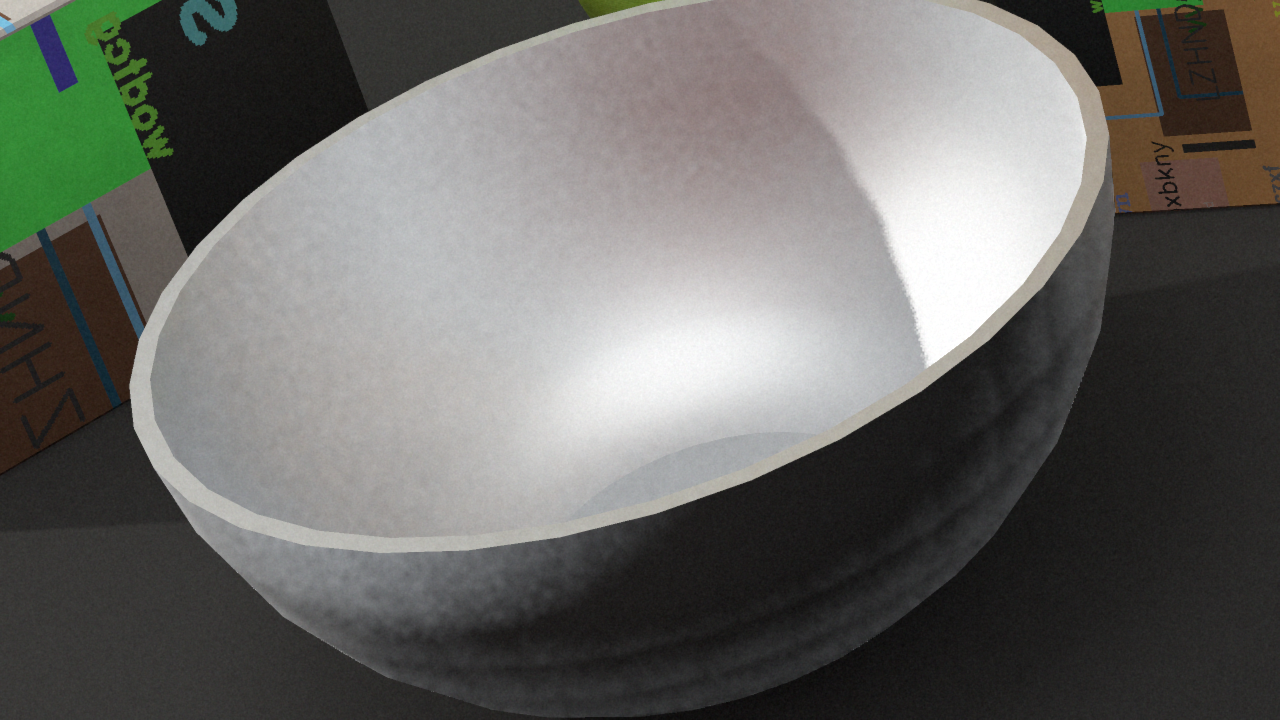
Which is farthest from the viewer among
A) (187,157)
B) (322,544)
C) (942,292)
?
(187,157)

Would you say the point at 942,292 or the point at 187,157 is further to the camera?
the point at 187,157

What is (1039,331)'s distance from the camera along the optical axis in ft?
1.51

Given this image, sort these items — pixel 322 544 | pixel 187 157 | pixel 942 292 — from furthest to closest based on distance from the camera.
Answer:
1. pixel 187 157
2. pixel 942 292
3. pixel 322 544

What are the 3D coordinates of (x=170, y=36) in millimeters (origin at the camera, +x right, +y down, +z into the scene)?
(-77, -53, 602)

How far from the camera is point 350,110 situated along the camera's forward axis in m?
0.62

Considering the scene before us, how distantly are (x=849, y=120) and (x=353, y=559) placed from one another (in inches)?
5.15

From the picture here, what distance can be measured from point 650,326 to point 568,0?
153 millimetres

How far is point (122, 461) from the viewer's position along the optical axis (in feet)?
1.98

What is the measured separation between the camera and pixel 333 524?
1.736 feet

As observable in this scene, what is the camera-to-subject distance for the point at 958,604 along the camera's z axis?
1.657 feet

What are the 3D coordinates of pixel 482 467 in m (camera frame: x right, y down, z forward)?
(-0.024, 0.016, 0.550)

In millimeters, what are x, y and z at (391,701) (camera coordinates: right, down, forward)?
(-35, 49, 525)

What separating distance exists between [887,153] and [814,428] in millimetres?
42

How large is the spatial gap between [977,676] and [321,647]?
0.10 meters

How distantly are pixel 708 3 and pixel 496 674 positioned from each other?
130 mm

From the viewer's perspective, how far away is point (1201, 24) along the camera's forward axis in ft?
1.81

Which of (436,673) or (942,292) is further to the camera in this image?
(942,292)

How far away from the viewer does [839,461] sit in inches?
17.52

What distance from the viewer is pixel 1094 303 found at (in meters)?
0.48

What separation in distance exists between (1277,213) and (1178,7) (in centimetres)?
3.7

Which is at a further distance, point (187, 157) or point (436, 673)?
point (187, 157)

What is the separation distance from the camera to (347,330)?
1.804 feet
